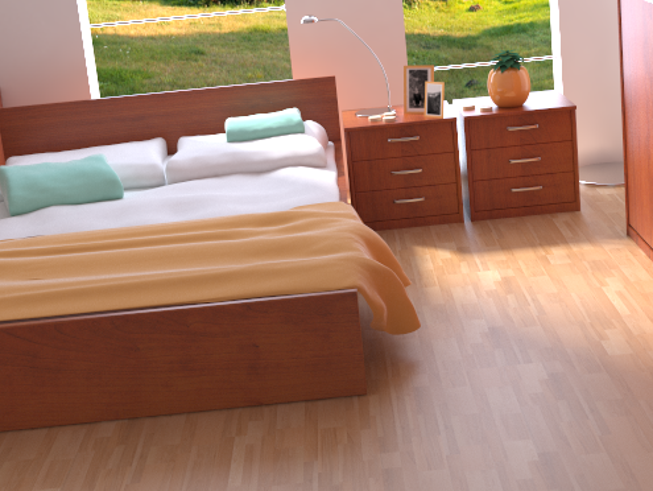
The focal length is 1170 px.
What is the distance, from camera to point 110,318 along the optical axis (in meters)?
3.10

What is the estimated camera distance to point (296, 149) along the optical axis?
174 inches

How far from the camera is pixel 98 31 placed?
7.06 metres

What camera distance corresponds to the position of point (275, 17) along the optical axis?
713cm

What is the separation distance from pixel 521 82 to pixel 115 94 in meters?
3.39

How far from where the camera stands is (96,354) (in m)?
3.13

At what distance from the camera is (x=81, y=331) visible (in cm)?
311

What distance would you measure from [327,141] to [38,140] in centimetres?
123

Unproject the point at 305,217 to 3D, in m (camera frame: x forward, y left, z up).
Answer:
(3.62, 0.06, 0.09)

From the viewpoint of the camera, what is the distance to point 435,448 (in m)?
2.84

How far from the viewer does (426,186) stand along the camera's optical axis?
4.58m

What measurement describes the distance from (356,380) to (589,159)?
2.50 meters

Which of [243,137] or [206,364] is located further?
[243,137]

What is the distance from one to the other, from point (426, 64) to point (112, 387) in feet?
14.5

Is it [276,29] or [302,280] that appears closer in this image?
[302,280]

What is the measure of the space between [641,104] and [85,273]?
189cm

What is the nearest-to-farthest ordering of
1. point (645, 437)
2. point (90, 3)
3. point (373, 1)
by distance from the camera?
point (645, 437)
point (373, 1)
point (90, 3)

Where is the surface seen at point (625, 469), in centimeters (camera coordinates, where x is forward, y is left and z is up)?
(265, -67, -50)

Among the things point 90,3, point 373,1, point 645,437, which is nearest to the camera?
point 645,437

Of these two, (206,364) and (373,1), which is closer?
(206,364)

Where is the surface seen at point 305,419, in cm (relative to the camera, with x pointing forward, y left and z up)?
(307, 5, -45)

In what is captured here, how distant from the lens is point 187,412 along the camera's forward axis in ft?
10.4

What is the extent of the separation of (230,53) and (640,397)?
470cm
